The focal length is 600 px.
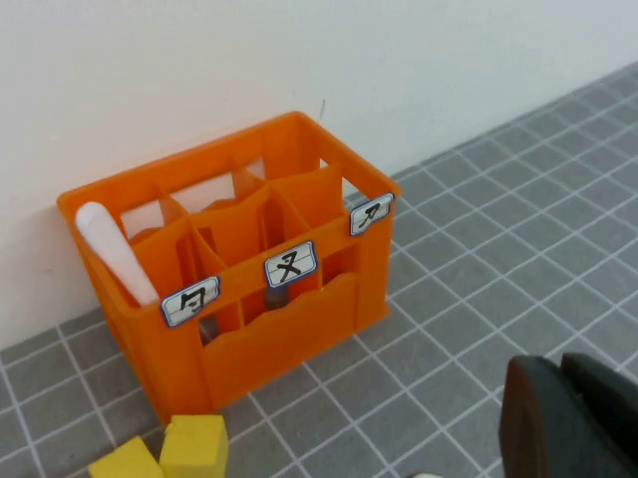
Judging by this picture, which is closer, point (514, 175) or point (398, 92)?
point (398, 92)

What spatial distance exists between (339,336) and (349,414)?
69 mm

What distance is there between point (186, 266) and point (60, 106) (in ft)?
0.464

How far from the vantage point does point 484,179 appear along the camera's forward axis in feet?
2.228

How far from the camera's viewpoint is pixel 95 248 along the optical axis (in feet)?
1.275

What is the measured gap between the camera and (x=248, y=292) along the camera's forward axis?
0.389m

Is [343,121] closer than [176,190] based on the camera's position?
No

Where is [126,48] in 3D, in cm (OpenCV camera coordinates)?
(-13.0, -13.7, 41.7)

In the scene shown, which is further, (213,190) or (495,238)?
(495,238)

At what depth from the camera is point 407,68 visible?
1.932ft

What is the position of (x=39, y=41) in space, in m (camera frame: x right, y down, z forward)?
(-0.175, -0.131, 0.384)

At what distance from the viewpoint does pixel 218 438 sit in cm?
39.9

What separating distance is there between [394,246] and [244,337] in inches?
8.94

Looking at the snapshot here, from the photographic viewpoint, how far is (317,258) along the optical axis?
1.359 feet

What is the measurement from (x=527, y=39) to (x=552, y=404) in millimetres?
672

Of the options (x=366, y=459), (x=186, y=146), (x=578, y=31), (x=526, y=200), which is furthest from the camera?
(x=578, y=31)

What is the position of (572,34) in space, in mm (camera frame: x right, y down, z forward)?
(306, -254, 724)

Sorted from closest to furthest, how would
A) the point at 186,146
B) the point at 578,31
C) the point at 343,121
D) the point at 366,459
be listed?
the point at 366,459 → the point at 186,146 → the point at 343,121 → the point at 578,31

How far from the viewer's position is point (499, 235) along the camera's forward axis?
1.995 ft

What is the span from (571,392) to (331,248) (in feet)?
1.078

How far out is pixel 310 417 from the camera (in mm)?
454

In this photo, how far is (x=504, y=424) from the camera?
0.113 metres

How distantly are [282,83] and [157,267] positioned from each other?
0.621 feet
